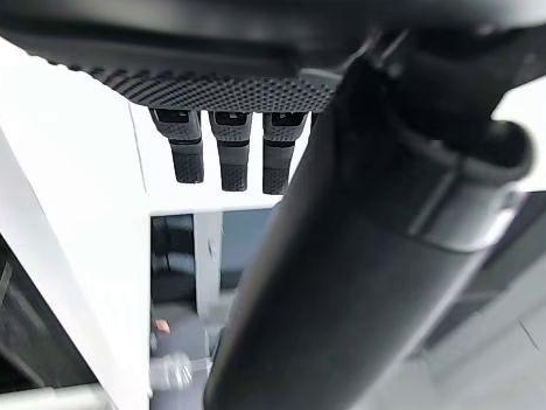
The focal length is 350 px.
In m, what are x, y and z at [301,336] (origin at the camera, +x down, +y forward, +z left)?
(0.024, 0.063, -0.005)

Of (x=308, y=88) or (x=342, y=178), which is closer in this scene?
(x=342, y=178)

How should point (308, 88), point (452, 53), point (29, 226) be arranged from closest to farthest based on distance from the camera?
point (452, 53) < point (308, 88) < point (29, 226)

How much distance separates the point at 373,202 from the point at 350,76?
17 mm

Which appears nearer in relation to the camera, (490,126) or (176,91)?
(490,126)

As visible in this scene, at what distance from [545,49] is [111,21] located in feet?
0.18

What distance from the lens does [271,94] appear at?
3.28 inches

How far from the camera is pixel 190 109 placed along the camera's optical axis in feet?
0.34

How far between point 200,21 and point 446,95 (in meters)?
0.03

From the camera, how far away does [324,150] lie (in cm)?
5.1

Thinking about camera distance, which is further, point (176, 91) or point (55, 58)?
point (176, 91)

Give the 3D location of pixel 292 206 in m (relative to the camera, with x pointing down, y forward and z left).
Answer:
(0.000, 0.058, -0.003)

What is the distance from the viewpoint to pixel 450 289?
54 mm

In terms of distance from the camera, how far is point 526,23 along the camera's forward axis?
43 mm

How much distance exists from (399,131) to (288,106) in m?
0.05

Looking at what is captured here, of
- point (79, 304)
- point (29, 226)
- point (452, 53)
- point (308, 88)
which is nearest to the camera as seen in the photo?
point (452, 53)

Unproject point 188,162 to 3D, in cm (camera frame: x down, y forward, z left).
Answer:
(-1.9, 15.8, 3.8)

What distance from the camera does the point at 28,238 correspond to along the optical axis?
0.894 ft

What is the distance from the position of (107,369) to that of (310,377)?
1.752 ft

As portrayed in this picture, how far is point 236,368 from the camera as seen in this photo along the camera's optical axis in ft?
0.27

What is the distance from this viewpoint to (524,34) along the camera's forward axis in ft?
0.14

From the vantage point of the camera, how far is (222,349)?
9.0 centimetres
